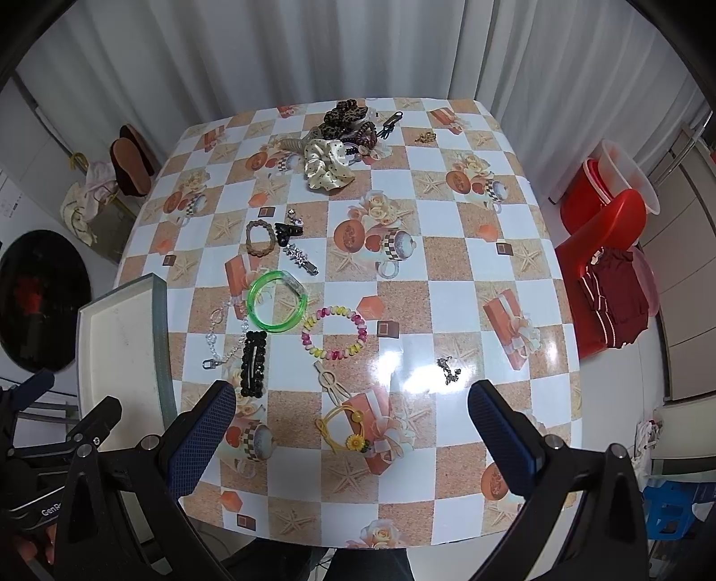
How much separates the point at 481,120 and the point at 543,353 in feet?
1.58

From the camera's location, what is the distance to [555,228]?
103.4cm

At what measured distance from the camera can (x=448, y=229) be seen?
0.36 metres

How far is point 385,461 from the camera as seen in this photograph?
0.879 feet

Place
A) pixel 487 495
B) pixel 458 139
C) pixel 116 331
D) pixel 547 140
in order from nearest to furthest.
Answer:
pixel 487 495
pixel 116 331
pixel 458 139
pixel 547 140

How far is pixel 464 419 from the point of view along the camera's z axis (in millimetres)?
277

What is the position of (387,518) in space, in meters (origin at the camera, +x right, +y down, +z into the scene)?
(0.041, 0.243, 0.242)

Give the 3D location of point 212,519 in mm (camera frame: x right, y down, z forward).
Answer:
(-181, 281, 242)

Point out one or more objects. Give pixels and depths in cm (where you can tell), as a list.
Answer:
- table [448,285]: 33.3 cm
- yellow flower tie [344,429]
- small charm [447,369]: 29.8 cm

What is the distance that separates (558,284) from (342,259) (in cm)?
31.5

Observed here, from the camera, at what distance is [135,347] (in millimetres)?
318

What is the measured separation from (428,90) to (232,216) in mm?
678

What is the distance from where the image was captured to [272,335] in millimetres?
324

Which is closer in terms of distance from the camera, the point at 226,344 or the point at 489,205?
the point at 226,344

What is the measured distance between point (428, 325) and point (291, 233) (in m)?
0.22

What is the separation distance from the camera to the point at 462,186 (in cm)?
38.6

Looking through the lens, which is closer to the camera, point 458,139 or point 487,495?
point 487,495

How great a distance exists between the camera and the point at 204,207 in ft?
1.33
